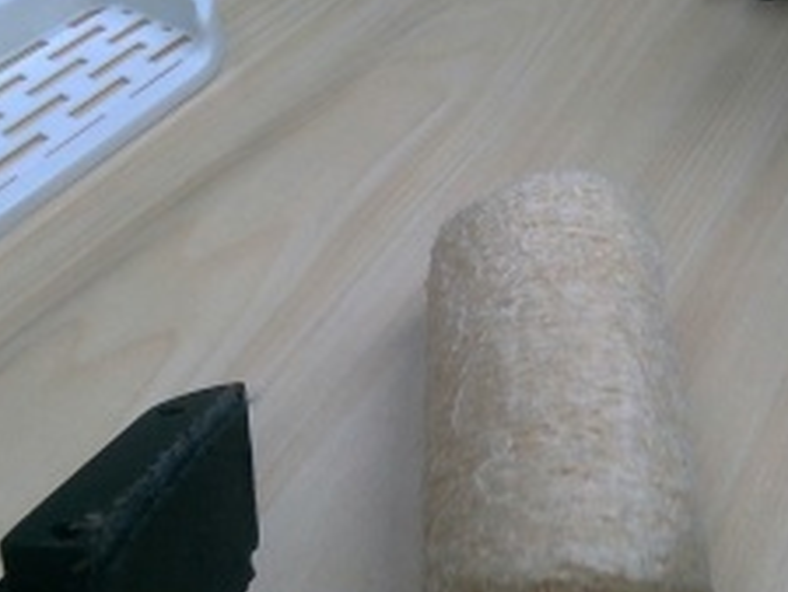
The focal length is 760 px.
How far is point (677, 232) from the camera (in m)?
0.207
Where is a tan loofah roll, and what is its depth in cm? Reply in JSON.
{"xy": [562, 544], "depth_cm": 10.7}
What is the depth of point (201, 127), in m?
0.222
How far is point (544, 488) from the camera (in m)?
0.112
